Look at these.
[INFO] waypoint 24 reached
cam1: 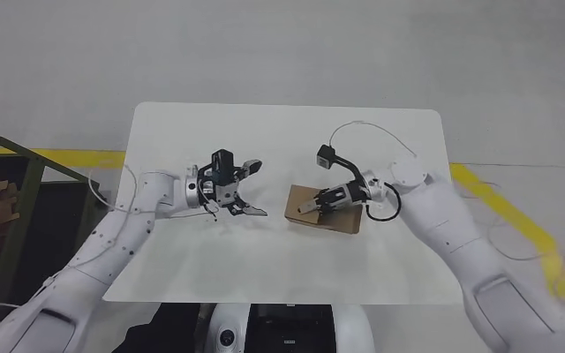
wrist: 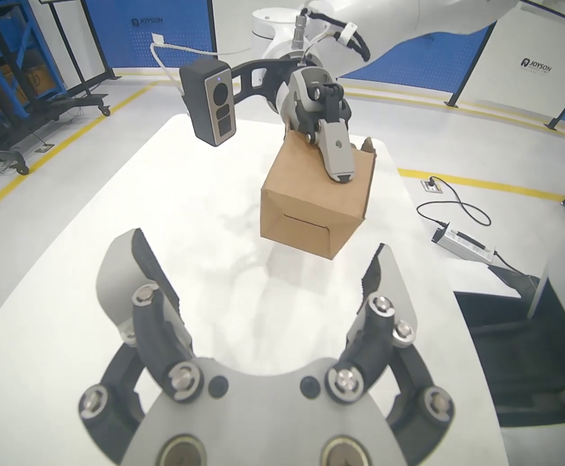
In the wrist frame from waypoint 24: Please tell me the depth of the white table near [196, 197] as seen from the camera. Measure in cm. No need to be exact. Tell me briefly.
I'd say 38 centimetres.
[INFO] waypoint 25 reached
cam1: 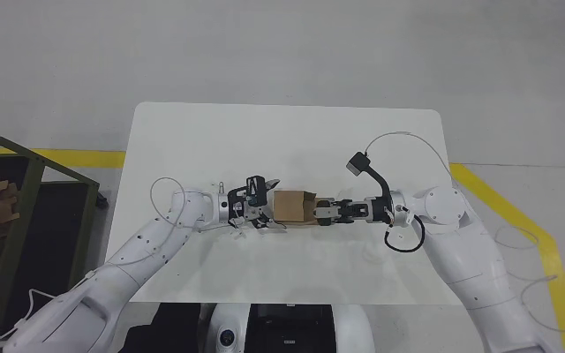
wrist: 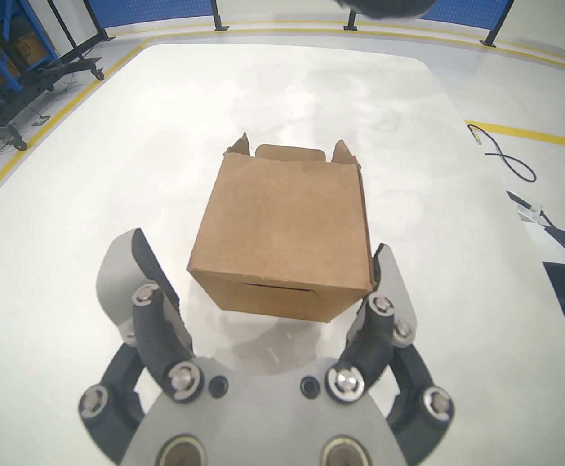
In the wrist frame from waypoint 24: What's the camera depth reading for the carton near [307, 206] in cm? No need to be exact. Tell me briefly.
Looks like 17 centimetres.
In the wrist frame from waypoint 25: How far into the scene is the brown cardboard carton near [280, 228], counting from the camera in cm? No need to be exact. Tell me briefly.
I'd estimate 10 centimetres.
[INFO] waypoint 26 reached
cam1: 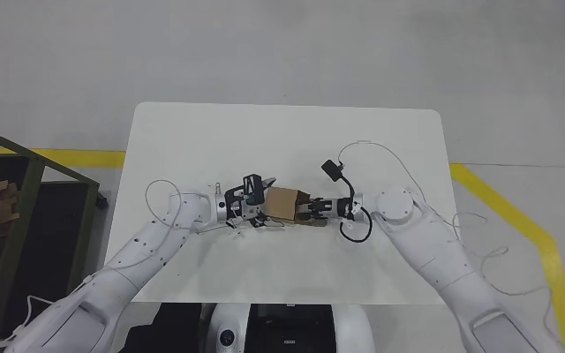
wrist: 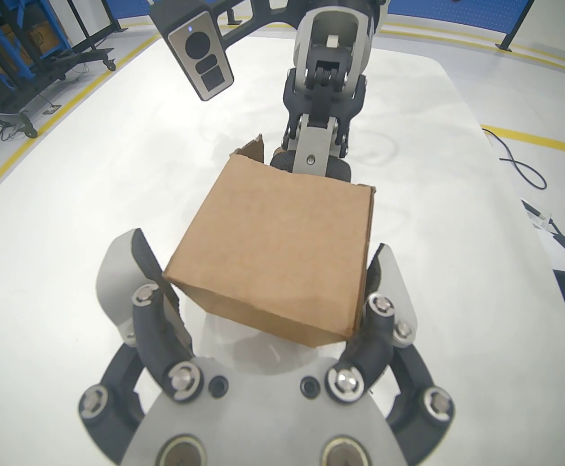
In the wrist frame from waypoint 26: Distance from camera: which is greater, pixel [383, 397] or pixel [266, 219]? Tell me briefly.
Probably pixel [383, 397].
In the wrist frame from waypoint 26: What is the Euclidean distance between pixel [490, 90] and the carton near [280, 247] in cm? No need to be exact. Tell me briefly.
Around 240 centimetres.
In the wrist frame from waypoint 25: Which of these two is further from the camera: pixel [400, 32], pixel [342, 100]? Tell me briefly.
Pixel [400, 32] is farther.
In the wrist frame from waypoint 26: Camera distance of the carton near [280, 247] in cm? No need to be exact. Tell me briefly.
It's about 10 centimetres away.
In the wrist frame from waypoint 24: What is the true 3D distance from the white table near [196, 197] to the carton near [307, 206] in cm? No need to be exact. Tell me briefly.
I'd say 28 centimetres.
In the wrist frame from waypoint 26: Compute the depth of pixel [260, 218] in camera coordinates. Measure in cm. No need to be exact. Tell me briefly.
It's roughly 11 centimetres from the lens.
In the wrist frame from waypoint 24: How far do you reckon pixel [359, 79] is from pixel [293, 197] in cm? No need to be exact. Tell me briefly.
roughly 324 centimetres
